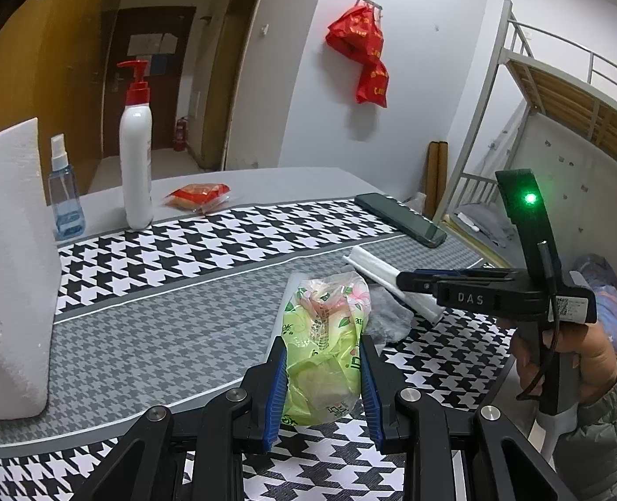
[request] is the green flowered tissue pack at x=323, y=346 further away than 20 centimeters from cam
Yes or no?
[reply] no
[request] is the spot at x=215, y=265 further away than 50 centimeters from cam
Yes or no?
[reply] no
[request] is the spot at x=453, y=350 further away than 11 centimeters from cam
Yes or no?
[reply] yes
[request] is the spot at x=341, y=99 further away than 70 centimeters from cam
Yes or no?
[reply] yes
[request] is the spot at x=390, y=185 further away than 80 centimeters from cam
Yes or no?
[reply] yes
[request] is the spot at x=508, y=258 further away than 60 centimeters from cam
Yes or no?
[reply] yes
